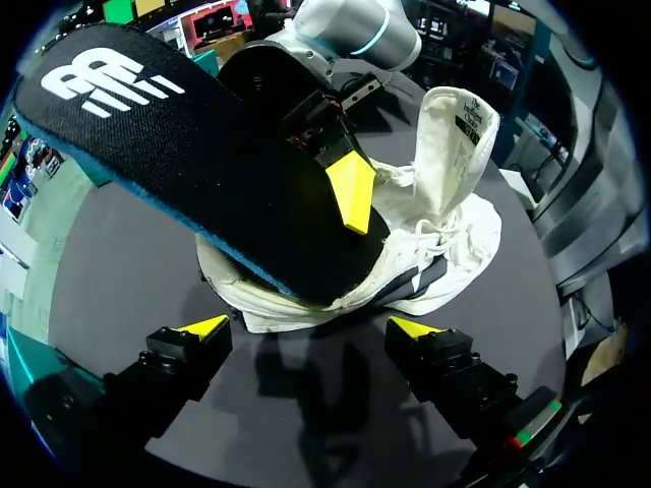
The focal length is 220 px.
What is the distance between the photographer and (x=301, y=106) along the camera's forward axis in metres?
0.136

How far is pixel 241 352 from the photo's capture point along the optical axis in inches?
6.64

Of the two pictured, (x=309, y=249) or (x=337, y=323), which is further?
(x=337, y=323)

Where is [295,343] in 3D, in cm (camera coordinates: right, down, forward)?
(-2.0, 8.8, 17.4)

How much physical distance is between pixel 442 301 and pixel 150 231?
14.40 inches

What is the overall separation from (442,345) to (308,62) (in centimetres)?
25.9

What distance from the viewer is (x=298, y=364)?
16.5 cm

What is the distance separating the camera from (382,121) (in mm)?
347

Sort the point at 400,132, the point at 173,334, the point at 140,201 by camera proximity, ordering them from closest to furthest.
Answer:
1. the point at 173,334
2. the point at 140,201
3. the point at 400,132

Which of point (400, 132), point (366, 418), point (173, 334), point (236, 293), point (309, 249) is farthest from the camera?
point (400, 132)

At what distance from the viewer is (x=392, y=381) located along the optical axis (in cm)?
15.4

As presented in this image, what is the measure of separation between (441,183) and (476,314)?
15.0cm

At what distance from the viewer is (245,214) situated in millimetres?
67

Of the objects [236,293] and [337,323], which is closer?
[236,293]

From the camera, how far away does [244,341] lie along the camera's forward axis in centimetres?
17.4

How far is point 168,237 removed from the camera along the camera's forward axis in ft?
0.750

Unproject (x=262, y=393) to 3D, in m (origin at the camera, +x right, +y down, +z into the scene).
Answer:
(-0.048, 0.132, 0.150)

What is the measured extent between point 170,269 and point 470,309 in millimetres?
338

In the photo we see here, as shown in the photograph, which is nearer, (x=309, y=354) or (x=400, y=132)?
(x=309, y=354)

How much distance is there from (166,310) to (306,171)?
21.3 centimetres

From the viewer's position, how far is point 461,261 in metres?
0.156

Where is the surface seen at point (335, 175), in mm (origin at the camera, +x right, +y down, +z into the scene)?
(9, -35, 106)
